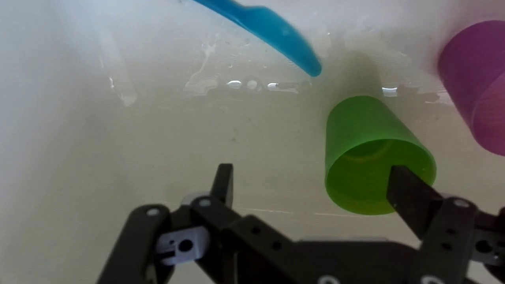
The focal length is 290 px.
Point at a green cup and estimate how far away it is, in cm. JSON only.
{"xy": [367, 161], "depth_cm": 26.5}
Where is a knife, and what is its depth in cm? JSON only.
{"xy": [276, 36], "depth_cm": 23.4}
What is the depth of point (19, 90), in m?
0.21
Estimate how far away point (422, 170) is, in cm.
21.3
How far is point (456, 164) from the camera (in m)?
0.29
